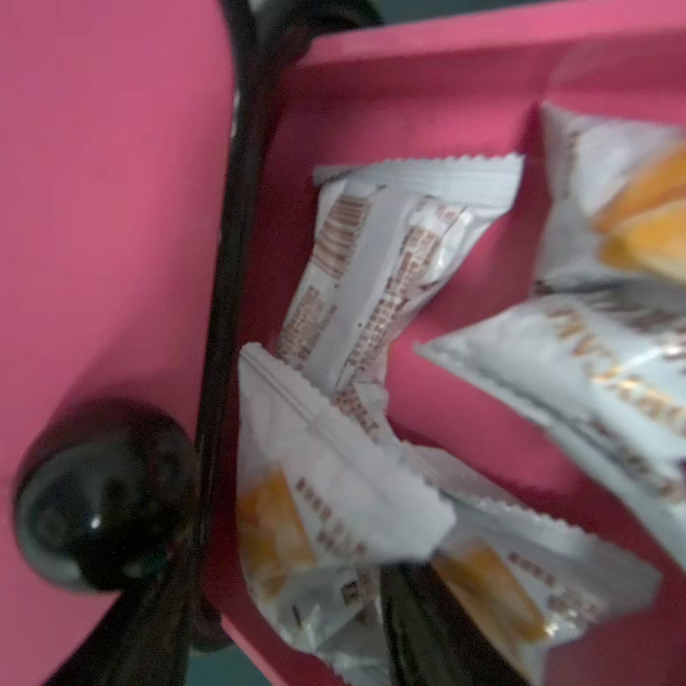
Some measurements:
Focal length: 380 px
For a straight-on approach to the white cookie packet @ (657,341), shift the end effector 5.7 centimeters to the right and 6.0 centimeters up.
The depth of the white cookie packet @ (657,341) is 6.0 centimeters.
